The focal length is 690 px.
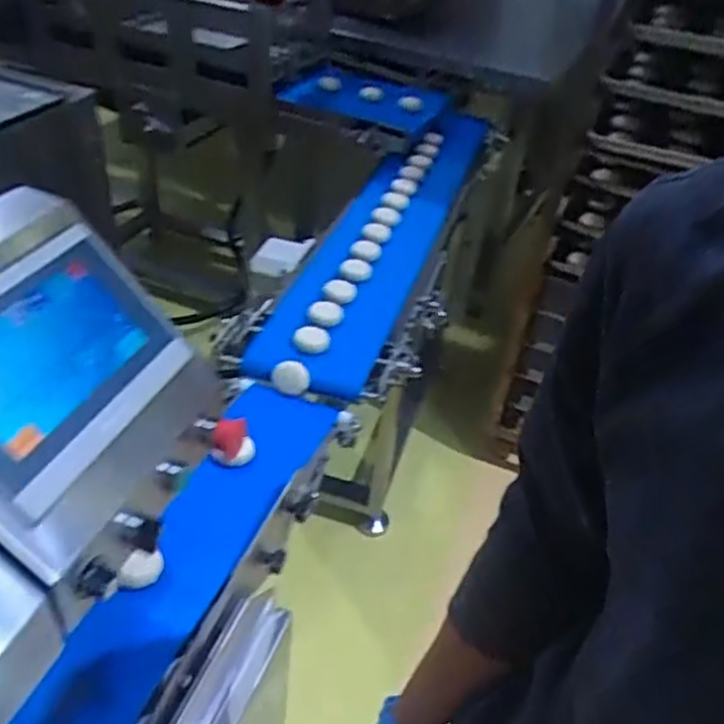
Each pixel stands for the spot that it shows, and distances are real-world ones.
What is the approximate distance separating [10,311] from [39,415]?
80 mm

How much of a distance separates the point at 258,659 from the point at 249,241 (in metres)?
1.825

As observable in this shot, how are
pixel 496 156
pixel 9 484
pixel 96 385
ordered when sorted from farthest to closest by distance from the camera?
pixel 496 156 > pixel 96 385 > pixel 9 484

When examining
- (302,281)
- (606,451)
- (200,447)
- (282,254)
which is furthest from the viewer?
(282,254)

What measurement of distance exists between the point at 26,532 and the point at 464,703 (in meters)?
0.349

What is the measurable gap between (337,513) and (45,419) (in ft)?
3.902

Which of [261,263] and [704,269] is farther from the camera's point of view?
[261,263]

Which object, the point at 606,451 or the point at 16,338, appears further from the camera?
the point at 16,338

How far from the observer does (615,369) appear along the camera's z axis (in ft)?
0.961

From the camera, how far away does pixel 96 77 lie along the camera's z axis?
1.537 m

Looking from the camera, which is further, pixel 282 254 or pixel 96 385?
pixel 282 254

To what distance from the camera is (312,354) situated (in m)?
1.101

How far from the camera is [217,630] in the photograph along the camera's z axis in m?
0.713

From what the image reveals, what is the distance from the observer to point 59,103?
141.8 cm

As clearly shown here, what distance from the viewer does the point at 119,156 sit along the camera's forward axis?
2276 mm

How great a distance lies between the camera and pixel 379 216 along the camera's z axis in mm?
1385

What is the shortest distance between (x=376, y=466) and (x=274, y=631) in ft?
2.881

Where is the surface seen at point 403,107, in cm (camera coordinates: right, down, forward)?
(9.7, -59.0, 159.5)

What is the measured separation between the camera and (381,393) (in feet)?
3.500

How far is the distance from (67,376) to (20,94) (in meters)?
1.086

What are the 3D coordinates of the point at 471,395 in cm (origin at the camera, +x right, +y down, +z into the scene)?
(34.5, 10.7, 217.2)

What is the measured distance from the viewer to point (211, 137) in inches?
72.06

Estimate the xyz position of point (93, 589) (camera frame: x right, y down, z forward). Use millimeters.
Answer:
(-196, 166, 502)
